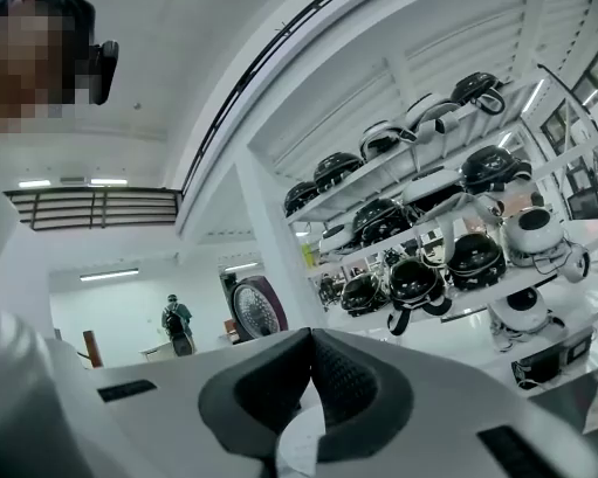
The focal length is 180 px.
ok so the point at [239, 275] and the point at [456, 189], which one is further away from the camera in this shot The point at [239, 275]
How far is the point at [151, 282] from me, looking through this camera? Approximately 3.5 m
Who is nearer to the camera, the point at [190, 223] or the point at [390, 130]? The point at [390, 130]
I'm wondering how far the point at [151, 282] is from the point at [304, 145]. Approximately 4.4 m
